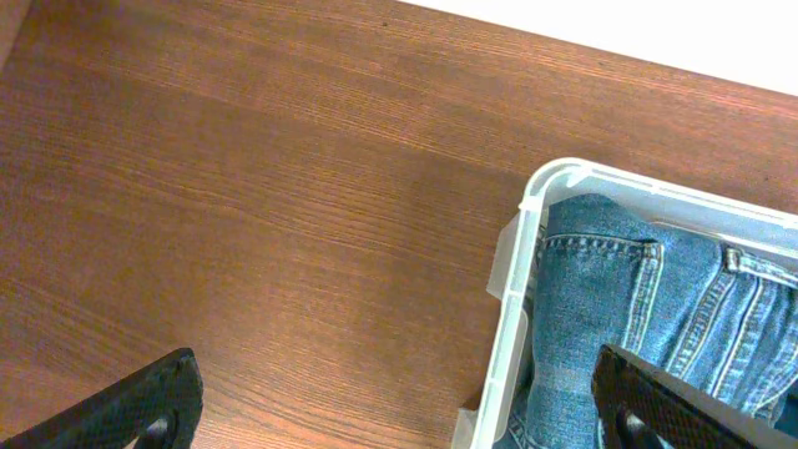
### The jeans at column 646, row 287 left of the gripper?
no

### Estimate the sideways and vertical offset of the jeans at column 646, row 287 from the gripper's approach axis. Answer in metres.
right by 0.149 metres, down by 0.069 metres

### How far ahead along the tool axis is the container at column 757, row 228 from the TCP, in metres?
0.153 metres

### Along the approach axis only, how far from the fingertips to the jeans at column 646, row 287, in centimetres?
13.1 centimetres

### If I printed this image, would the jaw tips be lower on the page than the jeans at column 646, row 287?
yes

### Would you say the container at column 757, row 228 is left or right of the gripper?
right

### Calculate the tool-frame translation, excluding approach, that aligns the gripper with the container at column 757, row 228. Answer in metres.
right by 0.223 metres, down by 0.040 metres

